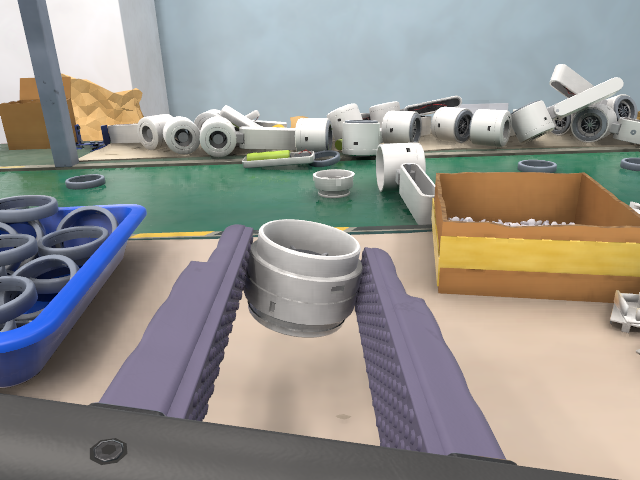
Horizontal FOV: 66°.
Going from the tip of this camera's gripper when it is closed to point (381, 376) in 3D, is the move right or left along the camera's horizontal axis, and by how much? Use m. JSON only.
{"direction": "right", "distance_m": 0.024}

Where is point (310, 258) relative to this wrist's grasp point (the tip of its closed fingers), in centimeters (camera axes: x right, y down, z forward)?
(0.3, -0.3, -3.1)

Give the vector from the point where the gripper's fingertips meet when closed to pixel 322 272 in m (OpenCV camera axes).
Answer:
(0.007, 0.002, -0.028)

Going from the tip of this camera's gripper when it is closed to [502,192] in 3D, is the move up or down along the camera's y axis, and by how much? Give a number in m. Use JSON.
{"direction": "up", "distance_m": 0.052}

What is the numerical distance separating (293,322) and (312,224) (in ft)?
0.160

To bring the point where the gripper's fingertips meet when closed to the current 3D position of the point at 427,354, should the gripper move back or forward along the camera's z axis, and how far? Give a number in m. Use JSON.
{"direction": "back", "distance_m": 0.080}

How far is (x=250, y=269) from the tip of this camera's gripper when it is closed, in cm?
2.7

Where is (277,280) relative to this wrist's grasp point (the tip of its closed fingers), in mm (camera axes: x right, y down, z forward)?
(-9, 5, -28)

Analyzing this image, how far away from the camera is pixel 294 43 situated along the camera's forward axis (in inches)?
108.71

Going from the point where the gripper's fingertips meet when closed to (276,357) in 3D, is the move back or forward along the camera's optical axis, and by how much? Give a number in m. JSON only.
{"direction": "forward", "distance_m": 0.065}

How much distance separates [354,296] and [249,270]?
0.042m

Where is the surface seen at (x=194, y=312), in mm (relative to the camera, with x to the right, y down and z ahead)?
(-32, 19, 126)

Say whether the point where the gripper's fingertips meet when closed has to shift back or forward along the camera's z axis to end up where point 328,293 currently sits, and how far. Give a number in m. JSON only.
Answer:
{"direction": "back", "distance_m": 0.026}

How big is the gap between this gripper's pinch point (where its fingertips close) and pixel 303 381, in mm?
77

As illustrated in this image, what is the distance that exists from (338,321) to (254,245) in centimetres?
4.5

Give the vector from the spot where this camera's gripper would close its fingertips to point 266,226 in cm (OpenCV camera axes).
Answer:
(-1.5, -1.5, -0.8)

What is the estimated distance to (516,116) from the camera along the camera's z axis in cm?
79.9

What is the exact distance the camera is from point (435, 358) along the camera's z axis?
12.7 cm

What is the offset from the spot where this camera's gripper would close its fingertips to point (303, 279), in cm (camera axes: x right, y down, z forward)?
(0.1, 0.4, -3.1)

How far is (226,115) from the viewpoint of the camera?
0.822 metres
